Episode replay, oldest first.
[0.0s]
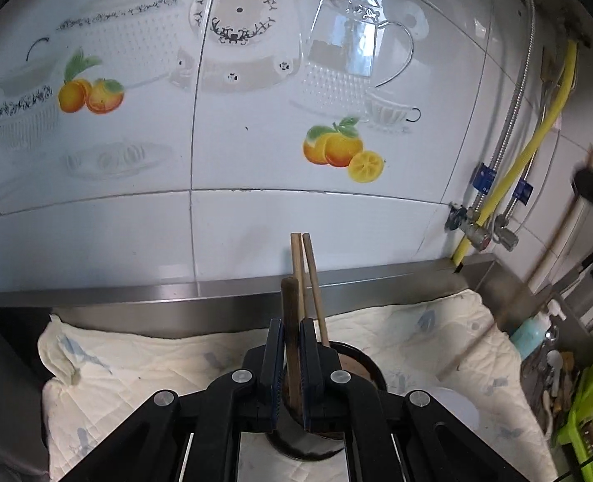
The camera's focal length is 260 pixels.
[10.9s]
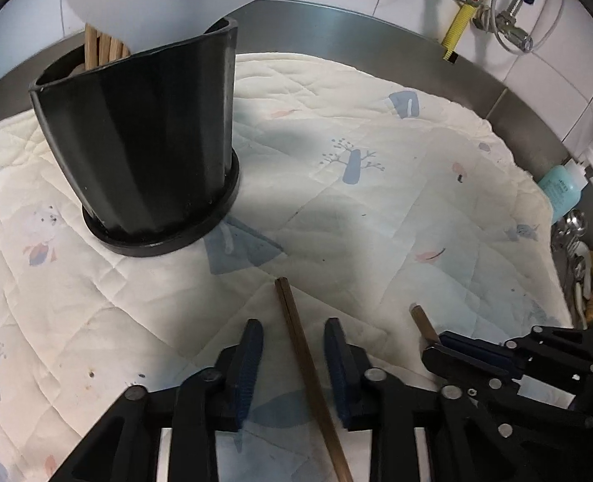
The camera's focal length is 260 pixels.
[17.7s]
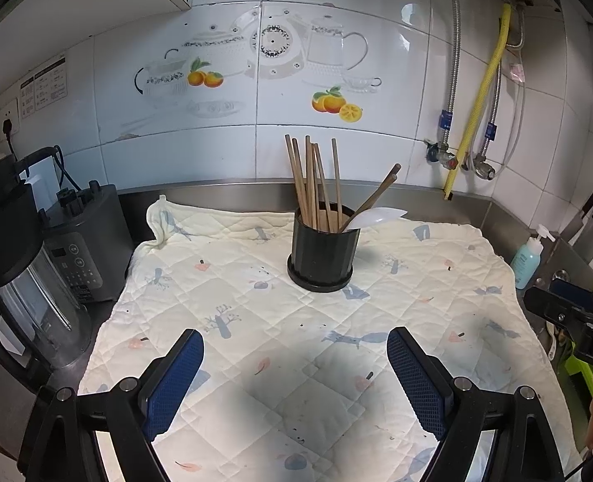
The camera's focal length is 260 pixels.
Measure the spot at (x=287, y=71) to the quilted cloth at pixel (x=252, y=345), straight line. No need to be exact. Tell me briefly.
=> Around 447 millimeters, point to point.
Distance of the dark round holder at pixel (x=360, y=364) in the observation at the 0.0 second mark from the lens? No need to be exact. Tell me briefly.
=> It's 237 millimeters away.
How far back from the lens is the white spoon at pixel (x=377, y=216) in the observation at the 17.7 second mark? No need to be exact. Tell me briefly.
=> Approximately 305 millimeters.
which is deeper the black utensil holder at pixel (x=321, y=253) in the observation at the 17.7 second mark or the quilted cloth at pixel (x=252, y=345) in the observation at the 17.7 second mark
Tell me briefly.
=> Farther: the black utensil holder
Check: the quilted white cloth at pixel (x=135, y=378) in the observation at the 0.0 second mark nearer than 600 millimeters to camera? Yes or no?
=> Yes
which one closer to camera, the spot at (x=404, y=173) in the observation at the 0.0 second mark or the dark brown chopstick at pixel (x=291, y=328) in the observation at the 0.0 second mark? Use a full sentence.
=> Pretty sure it's the dark brown chopstick at pixel (x=291, y=328) in the observation at the 0.0 second mark.
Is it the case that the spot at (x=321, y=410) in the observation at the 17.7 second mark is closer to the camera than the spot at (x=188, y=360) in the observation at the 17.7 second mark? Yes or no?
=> No
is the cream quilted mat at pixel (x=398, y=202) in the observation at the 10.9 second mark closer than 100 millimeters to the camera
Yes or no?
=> No
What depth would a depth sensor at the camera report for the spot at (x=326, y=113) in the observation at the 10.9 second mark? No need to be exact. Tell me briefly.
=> Roughly 239 millimeters from the viewpoint.
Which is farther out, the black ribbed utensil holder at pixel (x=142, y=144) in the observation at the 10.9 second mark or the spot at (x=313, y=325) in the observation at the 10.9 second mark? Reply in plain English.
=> The spot at (x=313, y=325) in the observation at the 10.9 second mark.
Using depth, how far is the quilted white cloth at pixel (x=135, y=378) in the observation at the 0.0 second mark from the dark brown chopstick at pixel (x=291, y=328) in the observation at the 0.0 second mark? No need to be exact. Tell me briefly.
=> About 277 millimeters, straight-line.
